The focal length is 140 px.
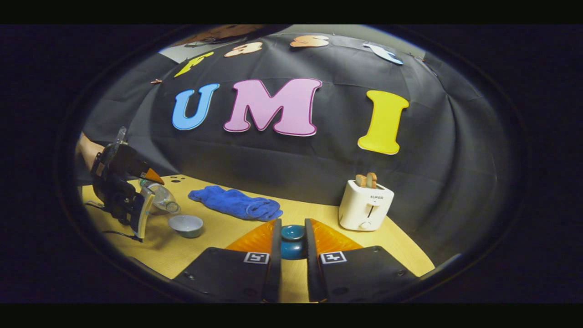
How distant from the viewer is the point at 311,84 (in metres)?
0.39

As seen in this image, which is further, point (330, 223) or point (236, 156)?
point (236, 156)

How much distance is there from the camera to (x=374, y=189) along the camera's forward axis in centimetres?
32.9

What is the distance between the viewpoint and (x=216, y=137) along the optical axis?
1.697 feet

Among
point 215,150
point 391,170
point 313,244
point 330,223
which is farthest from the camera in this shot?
point 215,150

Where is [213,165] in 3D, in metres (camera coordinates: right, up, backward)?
(-0.371, 0.053, -0.573)

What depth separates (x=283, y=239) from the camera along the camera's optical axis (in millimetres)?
112

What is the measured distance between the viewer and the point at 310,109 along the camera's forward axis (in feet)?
1.40

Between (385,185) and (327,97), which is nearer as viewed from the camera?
(327,97)

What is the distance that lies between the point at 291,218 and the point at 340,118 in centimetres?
41.2

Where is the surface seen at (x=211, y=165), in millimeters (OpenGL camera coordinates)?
(-385, 51, -576)

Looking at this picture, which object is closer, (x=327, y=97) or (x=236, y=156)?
(x=327, y=97)

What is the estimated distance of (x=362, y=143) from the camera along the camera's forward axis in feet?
1.42

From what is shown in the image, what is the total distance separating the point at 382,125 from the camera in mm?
391

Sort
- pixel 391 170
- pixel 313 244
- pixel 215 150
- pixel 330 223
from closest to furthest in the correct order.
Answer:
pixel 313 244 → pixel 330 223 → pixel 391 170 → pixel 215 150

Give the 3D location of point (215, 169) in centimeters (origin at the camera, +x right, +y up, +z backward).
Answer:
(-36.0, 3.1, -57.9)

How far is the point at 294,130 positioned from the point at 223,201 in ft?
1.20

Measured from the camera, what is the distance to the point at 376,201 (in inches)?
12.16

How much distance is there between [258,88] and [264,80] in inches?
1.92

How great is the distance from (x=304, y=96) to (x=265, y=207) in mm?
444

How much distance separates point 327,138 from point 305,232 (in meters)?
0.41

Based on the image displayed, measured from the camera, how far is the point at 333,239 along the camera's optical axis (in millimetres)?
94

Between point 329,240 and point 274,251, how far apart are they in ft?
0.15
